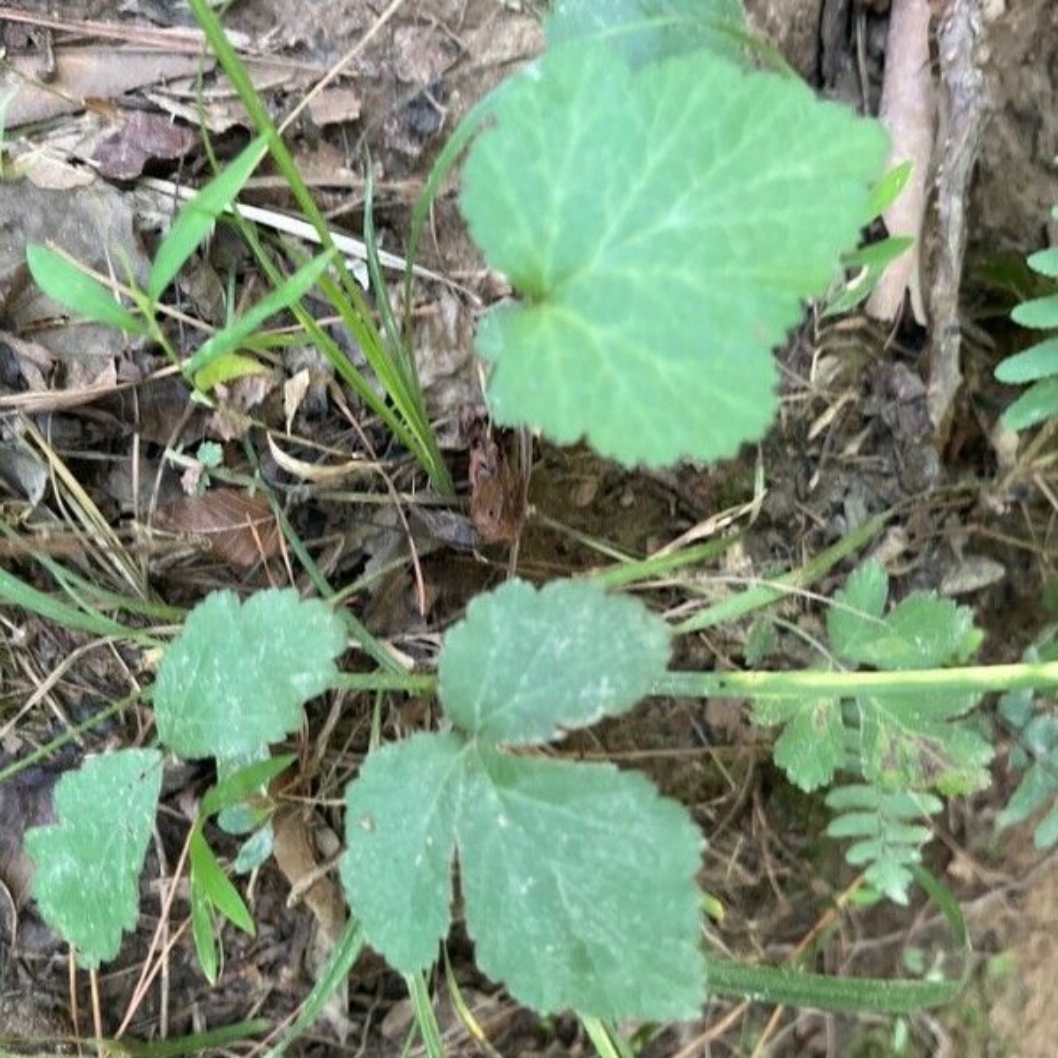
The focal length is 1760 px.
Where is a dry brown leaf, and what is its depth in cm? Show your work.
Position in the image: (226, 524)
Endpoints: (159, 508), (277, 538)
Span in pixels = √((277 - 159)² + (538 - 508)²) = 122 px
Physical span ≈ 3.4 cm
Distance from the camera = focal length × physical span / span in pixels = 1760 × 3.4 / 122 = 49.0 cm
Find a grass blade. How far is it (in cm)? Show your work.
Position in the image: (201, 217)
Endpoints: (147, 291), (261, 138)
Span in pixels = √((261 - 147)² + (291 - 138)²) = 191 px
Physical span ≈ 4.8 cm
Distance from the camera = focal length × physical span / span in pixels = 1760 × 4.8 / 191 = 44.2 cm
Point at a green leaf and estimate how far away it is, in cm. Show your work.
Position in the image: (656, 245)
Endpoints: (558, 439), (745, 73)
Span in pixels = √((745 - 558)² + (439 - 73)²) = 411 px
Physical span ≈ 9.0 cm
Distance from the camera = focal length × physical span / span in pixels = 1760 × 9.0 / 411 = 38.5 cm
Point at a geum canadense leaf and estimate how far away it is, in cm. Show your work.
Position in the image: (533, 819)
Endpoints: (501, 589), (561, 1009)
Span in pixels = √((561 - 501)² + (1009 - 589)²) = 424 px
Physical span ≈ 10.0 cm
Distance from the camera = focal length × physical span / span in pixels = 1760 × 10.0 / 424 = 41.5 cm
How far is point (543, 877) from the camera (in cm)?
41.2
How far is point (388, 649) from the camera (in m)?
0.49
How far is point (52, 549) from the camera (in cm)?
48.7
